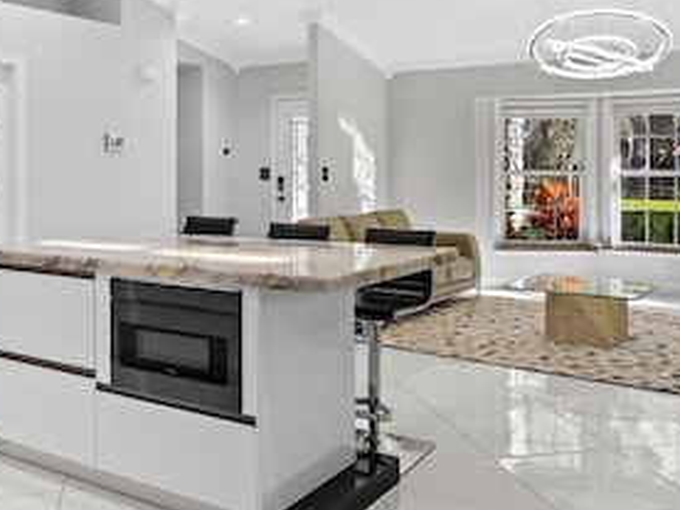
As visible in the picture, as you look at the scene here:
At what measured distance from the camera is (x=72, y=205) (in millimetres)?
6039

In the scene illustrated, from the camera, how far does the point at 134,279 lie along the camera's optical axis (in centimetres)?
273

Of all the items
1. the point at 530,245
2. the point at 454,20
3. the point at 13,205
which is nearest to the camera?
the point at 13,205

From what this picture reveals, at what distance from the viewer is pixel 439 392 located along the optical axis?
14.6ft

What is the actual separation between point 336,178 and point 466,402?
138 inches

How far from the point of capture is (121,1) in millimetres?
6335

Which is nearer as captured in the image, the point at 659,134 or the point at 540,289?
the point at 540,289

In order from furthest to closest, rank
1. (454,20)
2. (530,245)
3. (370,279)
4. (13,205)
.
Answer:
(530,245), (454,20), (13,205), (370,279)

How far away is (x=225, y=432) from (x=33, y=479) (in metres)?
1.00

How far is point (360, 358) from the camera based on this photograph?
5189 mm

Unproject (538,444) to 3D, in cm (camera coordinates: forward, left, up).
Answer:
(371, -85, -81)

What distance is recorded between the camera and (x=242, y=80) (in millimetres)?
9214

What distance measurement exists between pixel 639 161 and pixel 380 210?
2.58m

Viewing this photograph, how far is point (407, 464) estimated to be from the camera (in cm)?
339

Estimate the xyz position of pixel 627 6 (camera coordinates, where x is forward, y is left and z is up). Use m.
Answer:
(6.39, -2.28, 2.00)

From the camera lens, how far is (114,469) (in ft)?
9.47

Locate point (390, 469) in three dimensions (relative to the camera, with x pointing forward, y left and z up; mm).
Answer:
(3141, -178, -784)

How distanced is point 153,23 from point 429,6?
7.91ft

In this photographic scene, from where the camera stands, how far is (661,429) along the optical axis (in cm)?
395

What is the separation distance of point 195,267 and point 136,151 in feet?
14.3

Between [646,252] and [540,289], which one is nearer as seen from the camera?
[540,289]

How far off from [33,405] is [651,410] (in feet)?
9.74
